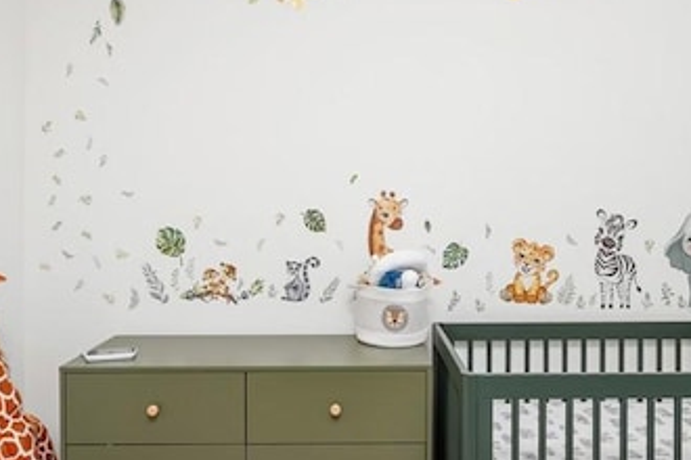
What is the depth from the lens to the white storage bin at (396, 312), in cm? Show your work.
Edge pixels: (352, 317), (430, 317)
Actual size parallel to the image plane ≈ 25.3 cm
Size in the image = 430 - 352 = 78 px
Focal length ≈ 780 px
Distance from the camera = focal length · actual size / size in the image = 780 · 25.3 / 78 = 253.0 cm
